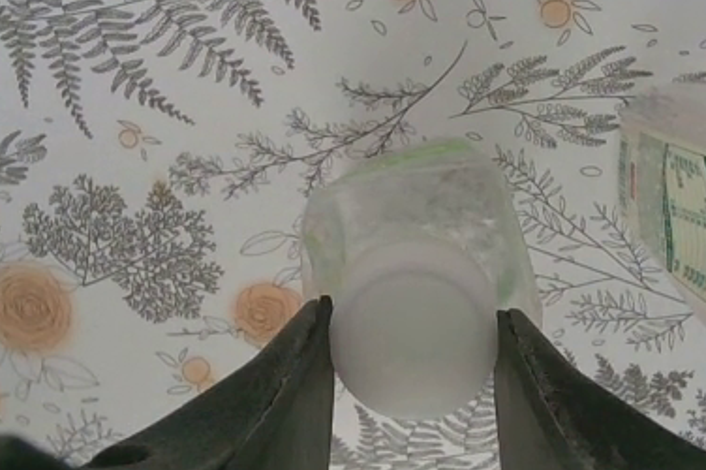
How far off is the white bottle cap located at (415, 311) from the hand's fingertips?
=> 1.9 cm.
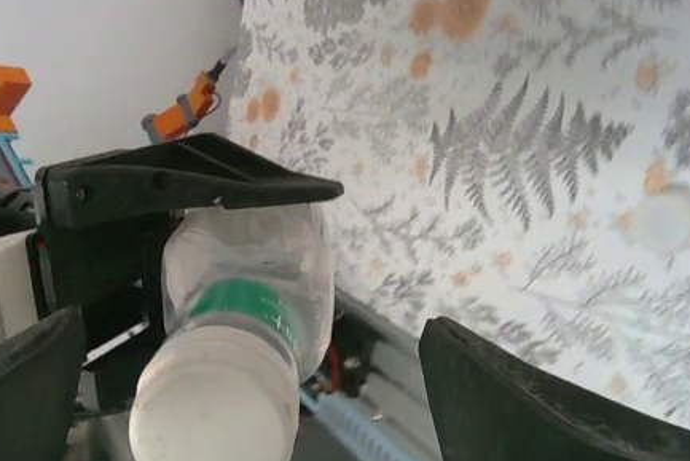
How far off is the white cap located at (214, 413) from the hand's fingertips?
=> 2.2 cm.
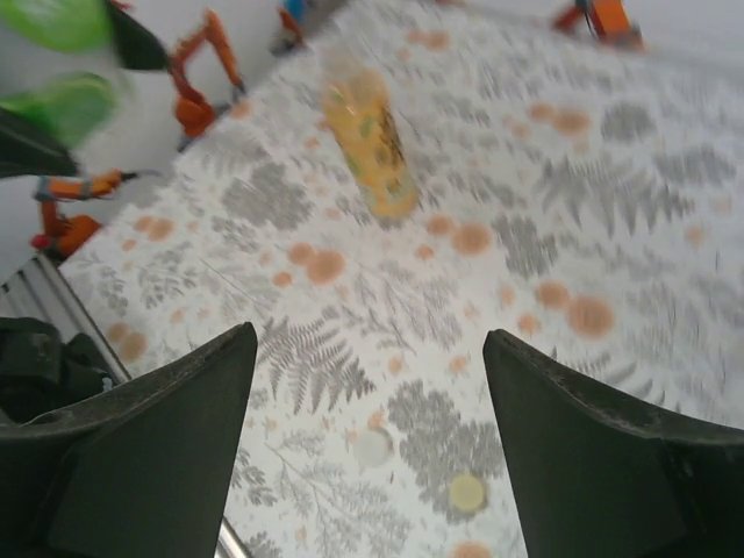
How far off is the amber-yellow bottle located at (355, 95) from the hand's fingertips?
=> 31.2 cm.
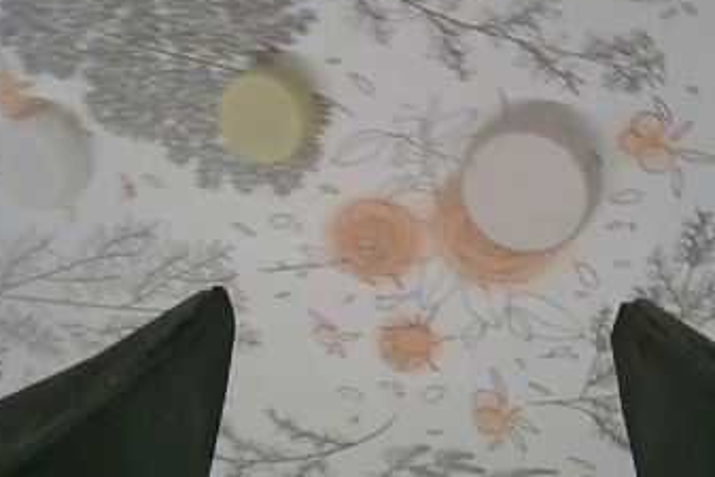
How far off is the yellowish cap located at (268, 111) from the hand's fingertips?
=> 12.4 cm.
